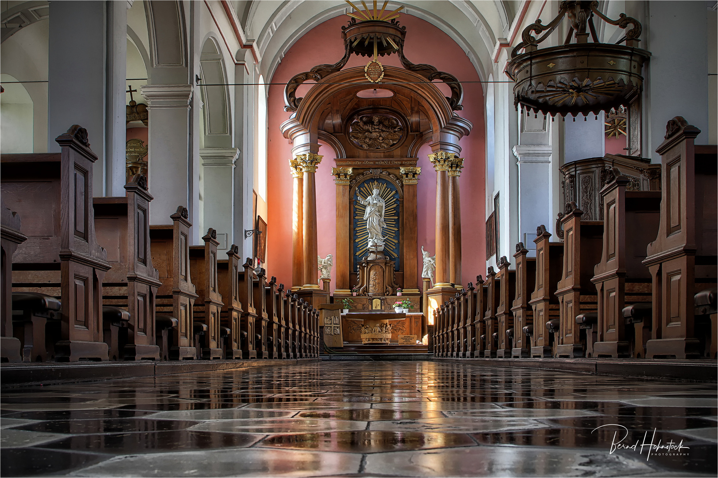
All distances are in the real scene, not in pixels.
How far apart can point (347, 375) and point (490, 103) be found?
565 inches

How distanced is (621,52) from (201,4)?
7.55 m

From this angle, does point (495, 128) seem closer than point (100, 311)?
No

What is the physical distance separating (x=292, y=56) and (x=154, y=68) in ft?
24.3

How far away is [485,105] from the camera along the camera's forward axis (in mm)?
17734

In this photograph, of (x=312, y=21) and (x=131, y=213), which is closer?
(x=131, y=213)

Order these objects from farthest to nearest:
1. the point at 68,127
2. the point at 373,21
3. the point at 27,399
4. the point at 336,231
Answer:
the point at 336,231 → the point at 373,21 → the point at 68,127 → the point at 27,399

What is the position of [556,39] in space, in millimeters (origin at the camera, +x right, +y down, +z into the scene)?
(3297, -3330, 11516)

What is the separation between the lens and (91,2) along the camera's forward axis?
7.54 m

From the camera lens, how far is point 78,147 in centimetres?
409

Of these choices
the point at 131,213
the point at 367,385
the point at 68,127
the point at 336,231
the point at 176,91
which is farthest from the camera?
the point at 336,231

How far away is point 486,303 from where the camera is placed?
877 centimetres

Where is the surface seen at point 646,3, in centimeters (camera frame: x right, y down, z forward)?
(321, -263, 772)

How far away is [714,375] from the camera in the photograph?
2.58 metres

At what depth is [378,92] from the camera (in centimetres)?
1708

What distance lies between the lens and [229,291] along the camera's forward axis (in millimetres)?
7367

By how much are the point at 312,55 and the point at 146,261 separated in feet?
44.6

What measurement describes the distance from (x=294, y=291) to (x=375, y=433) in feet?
48.2

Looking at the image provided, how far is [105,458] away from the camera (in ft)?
2.80

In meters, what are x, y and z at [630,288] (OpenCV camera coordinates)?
(1.93, 0.35, 4.91)

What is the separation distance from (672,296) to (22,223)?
375cm

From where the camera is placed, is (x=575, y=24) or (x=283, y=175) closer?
(x=575, y=24)

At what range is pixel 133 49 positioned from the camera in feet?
50.7
